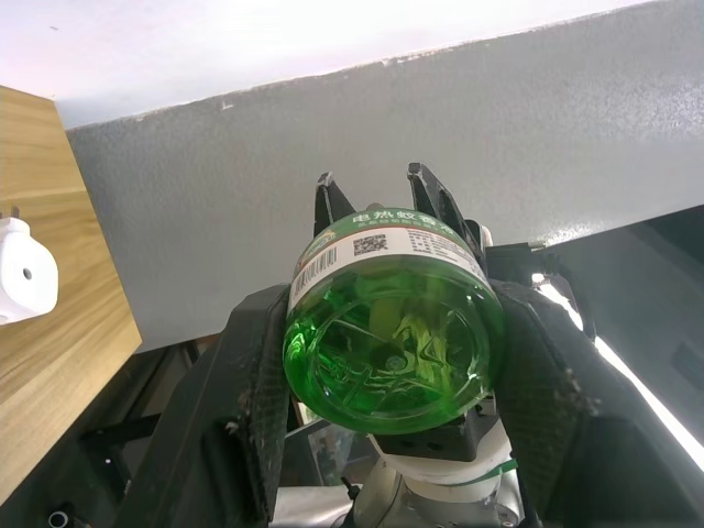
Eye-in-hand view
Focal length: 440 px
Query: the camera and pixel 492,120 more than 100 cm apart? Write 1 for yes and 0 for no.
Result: 0
